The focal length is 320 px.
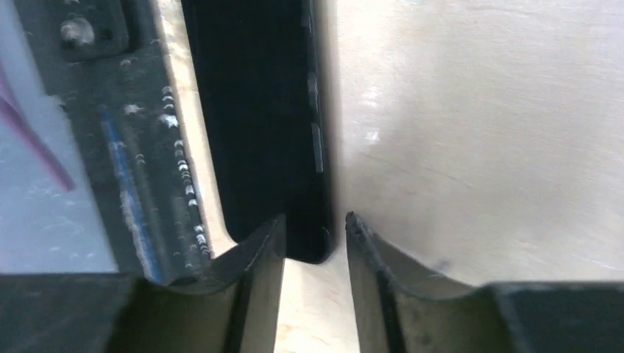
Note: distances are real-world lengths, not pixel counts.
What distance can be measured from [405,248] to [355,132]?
0.06m

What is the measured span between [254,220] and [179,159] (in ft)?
0.20

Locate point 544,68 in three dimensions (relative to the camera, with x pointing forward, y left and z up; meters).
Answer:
(0.096, -0.069, 0.034)

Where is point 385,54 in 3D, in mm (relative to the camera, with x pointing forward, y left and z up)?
(116, -25, 46)

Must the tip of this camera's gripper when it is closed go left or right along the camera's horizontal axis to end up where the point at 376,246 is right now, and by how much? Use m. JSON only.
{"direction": "right", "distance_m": 0.020}

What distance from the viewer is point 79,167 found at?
0.796 feet

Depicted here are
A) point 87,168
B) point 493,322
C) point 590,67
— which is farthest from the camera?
point 87,168

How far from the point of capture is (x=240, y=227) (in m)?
0.18

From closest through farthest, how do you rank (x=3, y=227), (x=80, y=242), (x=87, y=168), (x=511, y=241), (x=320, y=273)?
1. (x=511, y=241)
2. (x=320, y=273)
3. (x=87, y=168)
4. (x=80, y=242)
5. (x=3, y=227)

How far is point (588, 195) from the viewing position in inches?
3.99

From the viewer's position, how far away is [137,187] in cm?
21.7

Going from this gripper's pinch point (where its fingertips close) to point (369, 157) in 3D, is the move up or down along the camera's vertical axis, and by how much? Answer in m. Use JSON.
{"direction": "up", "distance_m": 0.036}

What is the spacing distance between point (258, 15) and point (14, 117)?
0.27m

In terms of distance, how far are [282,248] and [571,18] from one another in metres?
0.12

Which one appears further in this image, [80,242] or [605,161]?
[80,242]

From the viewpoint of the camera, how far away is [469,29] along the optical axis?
4.01 inches

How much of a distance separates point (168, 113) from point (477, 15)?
0.16 m

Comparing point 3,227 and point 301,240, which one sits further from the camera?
point 3,227

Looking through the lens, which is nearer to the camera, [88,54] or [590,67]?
[590,67]

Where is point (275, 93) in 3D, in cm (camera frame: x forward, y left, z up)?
(13.8, 1.8, 3.8)

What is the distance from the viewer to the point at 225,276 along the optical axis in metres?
0.08

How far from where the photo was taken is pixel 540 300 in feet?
0.11

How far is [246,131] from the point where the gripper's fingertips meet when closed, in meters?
0.06

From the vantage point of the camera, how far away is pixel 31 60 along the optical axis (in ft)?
0.73

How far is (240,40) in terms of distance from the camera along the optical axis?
13.9 cm

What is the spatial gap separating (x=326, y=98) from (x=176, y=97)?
9.3 cm

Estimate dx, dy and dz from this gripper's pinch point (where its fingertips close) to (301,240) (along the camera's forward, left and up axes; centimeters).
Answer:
(1.3, 0.6, -0.4)
